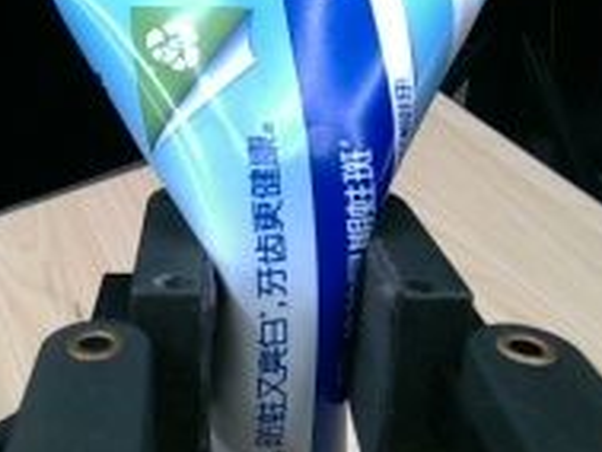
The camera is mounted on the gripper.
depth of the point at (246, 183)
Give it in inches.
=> approx. 3.3 inches
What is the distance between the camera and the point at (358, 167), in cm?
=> approx. 8.6 centimeters
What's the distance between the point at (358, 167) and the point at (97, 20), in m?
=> approx. 0.036 meters
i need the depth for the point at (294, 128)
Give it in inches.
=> approx. 3.3 inches
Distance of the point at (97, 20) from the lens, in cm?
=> approx. 8.0 centimeters
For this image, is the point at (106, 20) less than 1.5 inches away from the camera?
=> nope
